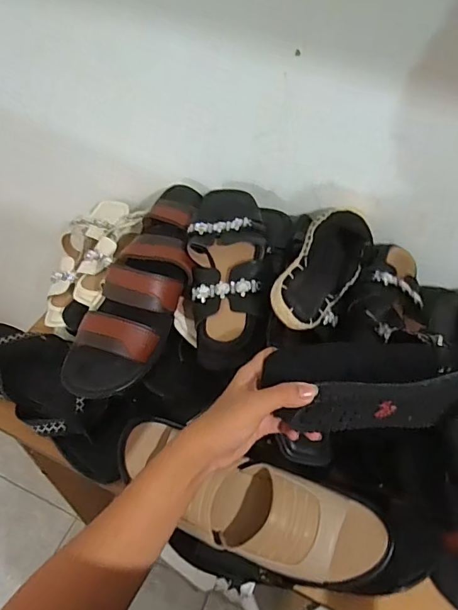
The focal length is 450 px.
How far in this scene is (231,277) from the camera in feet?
1.823

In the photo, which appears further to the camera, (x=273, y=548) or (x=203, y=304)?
(x=203, y=304)

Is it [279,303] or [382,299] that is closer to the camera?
[279,303]

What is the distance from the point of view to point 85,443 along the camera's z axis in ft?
2.039

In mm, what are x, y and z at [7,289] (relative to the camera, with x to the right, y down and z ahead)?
(-830, -58, 1703)

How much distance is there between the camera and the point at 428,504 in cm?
51.1

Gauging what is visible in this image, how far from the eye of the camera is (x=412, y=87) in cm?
50.3

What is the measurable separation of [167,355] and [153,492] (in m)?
0.251

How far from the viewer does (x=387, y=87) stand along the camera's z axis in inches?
20.44

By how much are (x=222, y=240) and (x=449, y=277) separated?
33.0cm

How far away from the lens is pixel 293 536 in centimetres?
46.9

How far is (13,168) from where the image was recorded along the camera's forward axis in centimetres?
151.7

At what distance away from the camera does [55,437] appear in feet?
1.998

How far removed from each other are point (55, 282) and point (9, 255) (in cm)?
108.4

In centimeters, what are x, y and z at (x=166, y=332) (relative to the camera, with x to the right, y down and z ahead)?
(-8.0, 3.6, 57.9)

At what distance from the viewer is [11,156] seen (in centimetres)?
149.0

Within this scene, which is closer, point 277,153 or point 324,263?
point 324,263

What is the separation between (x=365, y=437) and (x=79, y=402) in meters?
0.385

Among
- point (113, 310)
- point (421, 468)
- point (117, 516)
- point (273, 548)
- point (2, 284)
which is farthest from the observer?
point (2, 284)

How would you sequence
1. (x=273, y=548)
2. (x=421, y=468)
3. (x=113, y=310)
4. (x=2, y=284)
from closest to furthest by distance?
(x=273, y=548)
(x=421, y=468)
(x=113, y=310)
(x=2, y=284)

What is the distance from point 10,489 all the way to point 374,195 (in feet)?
4.149

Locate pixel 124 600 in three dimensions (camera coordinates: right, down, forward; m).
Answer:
(-0.079, 0.222, 0.341)

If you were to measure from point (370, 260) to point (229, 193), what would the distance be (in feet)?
0.717
